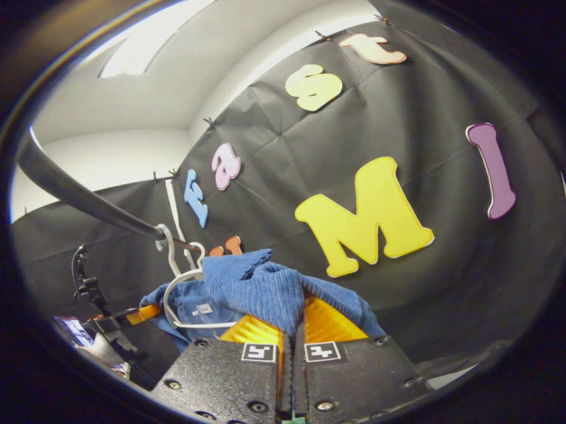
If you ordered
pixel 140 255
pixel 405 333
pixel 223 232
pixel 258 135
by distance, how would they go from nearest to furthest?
1. pixel 405 333
2. pixel 258 135
3. pixel 223 232
4. pixel 140 255

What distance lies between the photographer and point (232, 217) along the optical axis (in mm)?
836

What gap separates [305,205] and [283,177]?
151mm

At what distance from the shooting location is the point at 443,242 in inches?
13.86

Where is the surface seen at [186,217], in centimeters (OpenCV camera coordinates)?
(-63.8, 3.4, 112.2)

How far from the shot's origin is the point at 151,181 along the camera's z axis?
3.639 ft

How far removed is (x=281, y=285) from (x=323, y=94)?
2.335 feet

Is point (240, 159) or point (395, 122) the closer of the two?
point (395, 122)

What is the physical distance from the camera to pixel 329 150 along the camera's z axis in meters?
0.552

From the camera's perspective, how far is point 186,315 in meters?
0.203

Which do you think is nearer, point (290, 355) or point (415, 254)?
point (290, 355)

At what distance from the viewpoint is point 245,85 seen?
128.2cm

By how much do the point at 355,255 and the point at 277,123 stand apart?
0.619 meters

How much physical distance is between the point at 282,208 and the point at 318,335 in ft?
1.943

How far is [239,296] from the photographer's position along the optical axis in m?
0.109

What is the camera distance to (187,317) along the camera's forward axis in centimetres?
20.1

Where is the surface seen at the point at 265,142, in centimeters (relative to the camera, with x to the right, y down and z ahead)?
(-7.3, -32.2, 71.6)

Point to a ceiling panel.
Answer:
(148, 50)
